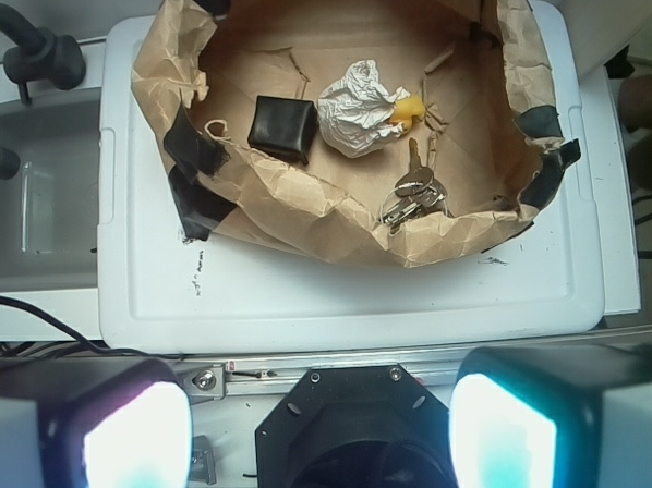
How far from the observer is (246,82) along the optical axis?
30.8 centimetres

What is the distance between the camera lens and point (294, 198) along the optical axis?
0.197 meters

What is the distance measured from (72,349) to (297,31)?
1.174 feet

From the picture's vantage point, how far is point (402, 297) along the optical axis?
30.8cm

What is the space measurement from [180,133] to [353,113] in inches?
4.67

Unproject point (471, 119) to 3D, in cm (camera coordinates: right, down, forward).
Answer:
(12.0, -10.3, 29.9)

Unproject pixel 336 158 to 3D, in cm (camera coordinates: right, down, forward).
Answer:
(0.9, -7.1, 30.0)

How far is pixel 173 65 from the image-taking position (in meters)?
0.205

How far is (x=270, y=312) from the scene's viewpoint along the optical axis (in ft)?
0.997

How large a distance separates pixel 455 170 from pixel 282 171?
16.3 centimetres

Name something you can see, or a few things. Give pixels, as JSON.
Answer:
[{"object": "white paper", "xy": [355, 108]}]

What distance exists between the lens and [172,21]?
0.668ft

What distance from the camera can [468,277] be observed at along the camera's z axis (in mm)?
312

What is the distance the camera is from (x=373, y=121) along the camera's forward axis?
0.827 ft

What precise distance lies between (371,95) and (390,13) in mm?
115
